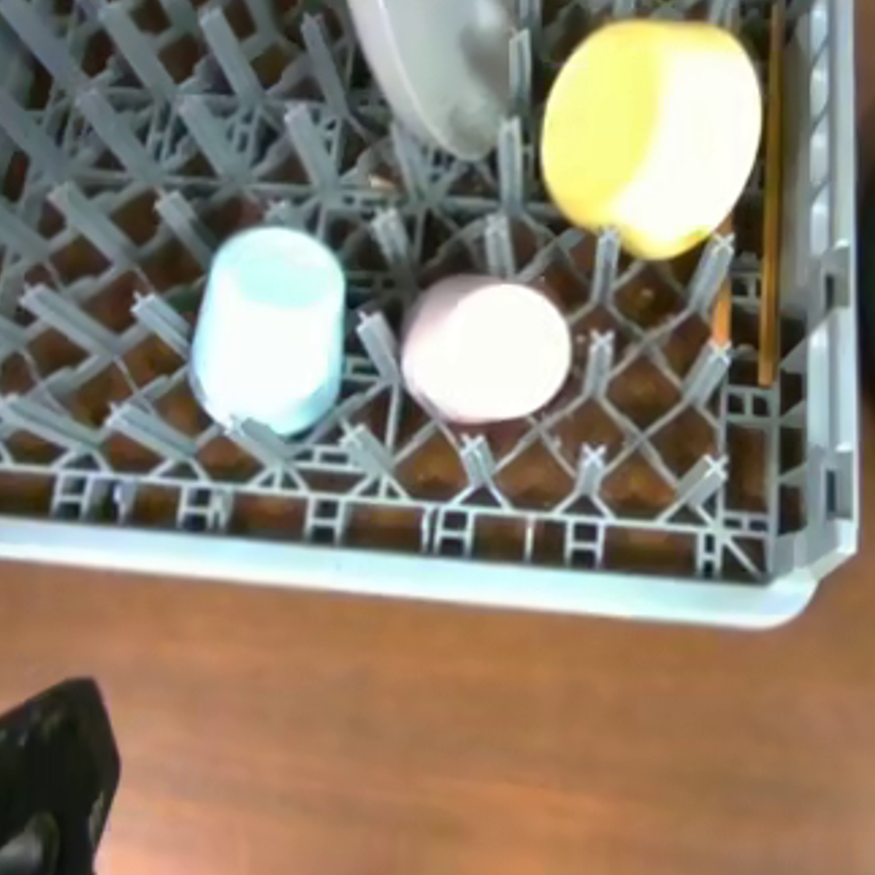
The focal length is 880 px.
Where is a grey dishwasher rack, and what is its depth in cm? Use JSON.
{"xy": [358, 559], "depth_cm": 42.6}
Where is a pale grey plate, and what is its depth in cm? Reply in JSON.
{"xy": [440, 17], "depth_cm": 41.5}
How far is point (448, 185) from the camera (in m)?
0.500
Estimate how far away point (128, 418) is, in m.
0.439
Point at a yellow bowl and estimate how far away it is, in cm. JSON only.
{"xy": [651, 128], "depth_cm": 38.4}
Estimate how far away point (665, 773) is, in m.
0.431
